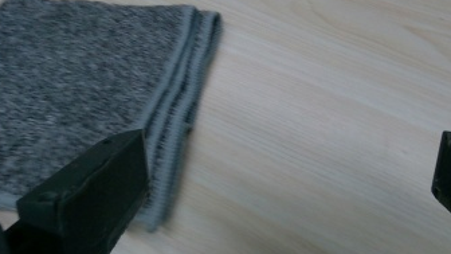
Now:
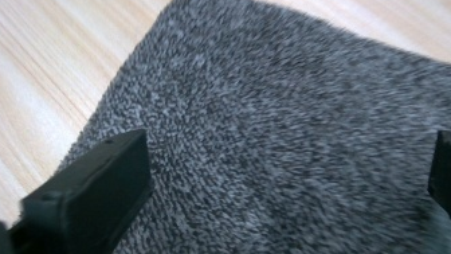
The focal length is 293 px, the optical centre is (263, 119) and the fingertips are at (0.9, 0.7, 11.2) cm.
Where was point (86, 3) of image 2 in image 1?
out of view
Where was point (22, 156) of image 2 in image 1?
out of view
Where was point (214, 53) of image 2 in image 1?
[23, 33]
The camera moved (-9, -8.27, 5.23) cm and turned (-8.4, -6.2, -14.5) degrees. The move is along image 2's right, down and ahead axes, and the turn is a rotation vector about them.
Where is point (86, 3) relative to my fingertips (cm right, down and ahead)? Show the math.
In image 1: out of view, so can't triangulate
Depth by eye ≈ 15.2 cm
Right of the camera = (x - centre x) · depth / focal length = (86 - 263) · 15.2 / 293 = -9.2 cm
Down from the camera = (y - centre y) · depth / focal length = (3 - 119) · 15.2 / 293 = -6.0 cm
From the fingertips = (right, down, depth) - fingertips = (-9.2, -6.0, 15.2) - (0.9, 0.7, 11.2) = (-10.1, -6.7, 4.0) cm
Is that point where the fingertips would close? no
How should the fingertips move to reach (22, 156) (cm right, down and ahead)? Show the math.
In image 1: out of view, so can't triangulate
Depth by eye ≈ 12.4 cm
Right of the camera ≈ -10.4 cm
Down from the camera ≈ 1.6 cm
From the fingertips = (right, down, depth) - fingertips = (-10.4, 1.6, 12.4) - (0.9, 0.7, 11.2) = (-11.3, 0.9, 1.2) cm
Is that point where the fingertips would close? no
